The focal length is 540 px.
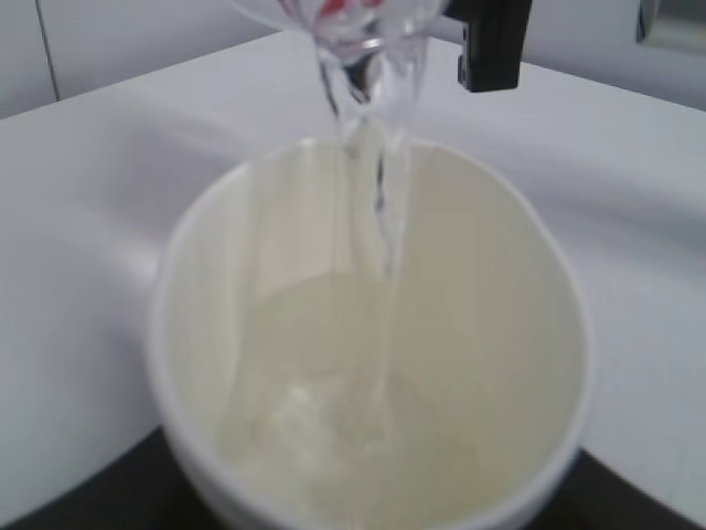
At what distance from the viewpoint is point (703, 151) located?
1.462 feet

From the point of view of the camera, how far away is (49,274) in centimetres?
23.8

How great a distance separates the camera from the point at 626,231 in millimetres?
327

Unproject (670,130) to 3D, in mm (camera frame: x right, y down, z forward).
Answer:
(276, -101, 477)

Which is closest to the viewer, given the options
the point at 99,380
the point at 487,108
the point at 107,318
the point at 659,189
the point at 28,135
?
the point at 99,380

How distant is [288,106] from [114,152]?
14.1 centimetres

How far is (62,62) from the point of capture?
1.237 feet

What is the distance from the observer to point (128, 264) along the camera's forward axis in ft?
0.82

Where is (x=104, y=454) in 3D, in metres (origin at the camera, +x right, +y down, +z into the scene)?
(-0.079, 0.066, 0.174)

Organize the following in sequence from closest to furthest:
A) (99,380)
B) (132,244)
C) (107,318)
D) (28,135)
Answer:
(99,380)
(107,318)
(132,244)
(28,135)

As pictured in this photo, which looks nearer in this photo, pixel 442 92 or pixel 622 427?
pixel 622 427

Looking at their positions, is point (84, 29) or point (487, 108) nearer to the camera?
point (84, 29)

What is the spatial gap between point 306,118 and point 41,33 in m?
0.18

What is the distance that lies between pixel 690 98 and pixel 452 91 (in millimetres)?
254

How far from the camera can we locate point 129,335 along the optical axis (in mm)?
215

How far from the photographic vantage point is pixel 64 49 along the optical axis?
37.5 cm

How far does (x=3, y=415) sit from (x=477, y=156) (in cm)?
31.5

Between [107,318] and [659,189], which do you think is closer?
[107,318]

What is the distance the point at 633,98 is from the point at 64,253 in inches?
20.53

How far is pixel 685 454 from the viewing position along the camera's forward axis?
0.658ft

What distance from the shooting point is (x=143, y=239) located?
266 mm

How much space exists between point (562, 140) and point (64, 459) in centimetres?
39.3

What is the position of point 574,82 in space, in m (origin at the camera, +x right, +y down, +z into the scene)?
(0.226, -0.169, 0.561)
